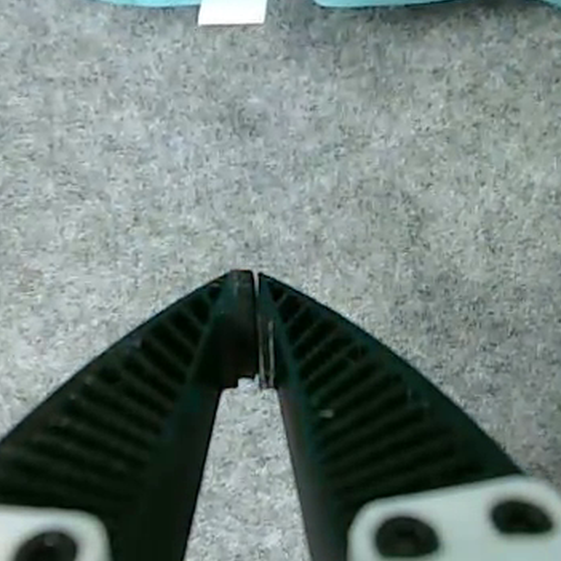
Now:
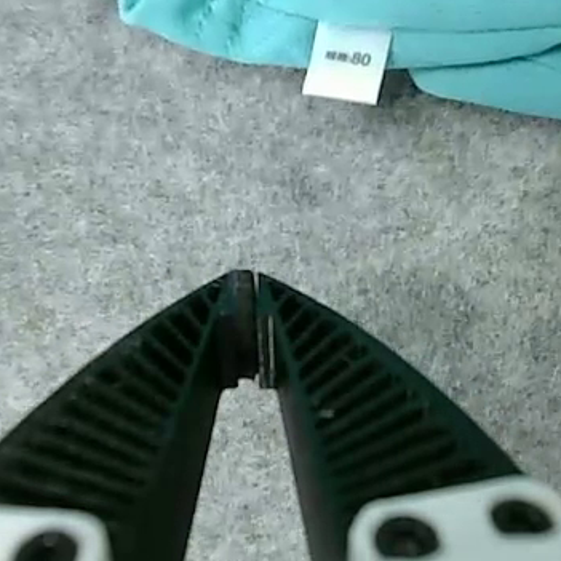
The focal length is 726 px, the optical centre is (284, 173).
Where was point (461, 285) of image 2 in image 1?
[406, 190]
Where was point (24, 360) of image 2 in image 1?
[23, 321]
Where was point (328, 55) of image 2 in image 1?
out of view
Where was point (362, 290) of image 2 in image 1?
[315, 209]
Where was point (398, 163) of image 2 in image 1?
[324, 83]
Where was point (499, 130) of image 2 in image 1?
[411, 35]
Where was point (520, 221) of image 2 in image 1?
[450, 120]
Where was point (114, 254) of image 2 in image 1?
[84, 210]
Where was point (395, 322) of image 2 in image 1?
[352, 235]
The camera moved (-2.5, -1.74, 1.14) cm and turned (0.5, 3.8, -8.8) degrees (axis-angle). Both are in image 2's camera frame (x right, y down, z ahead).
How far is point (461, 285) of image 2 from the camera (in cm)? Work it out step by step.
In image 1: (406, 190)
Lens distortion: small
Corrected for the turn = (406, 190) rotated by (-0.5, -3.8, 8.8) degrees = (353, 211)
Shift in x = 353 − 461 = -108 px
Pixels from centre = 353 − 284 = 69 px
Depth = (focal length × move right − pixels from centre × move ahead) / shift = (726 × (-2.5) − 69 × 1.14) / (-108) = (-1815 − 78.66) / (-108) = -1893.66 / (-108) = 17.5 cm
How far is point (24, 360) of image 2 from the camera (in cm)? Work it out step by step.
In image 1: (23, 321)
Lens distortion: small
Corrected for the turn = (23, 321) rotated by (-0.5, -3.8, 8.8) degrees = (-54, 285)
Shift in x = -54 − 24 = -78 px
Pixels from centre = -54 − 284 = -338 px
Depth = (focal length × move right − pixels from centre × move ahead) / shift = (726 × (-2.5) − (-338) × 1.14) / (-78) = (-1815 − (-385.32)) / (-78) = -1429.68 / (-78) = 18.3 cm
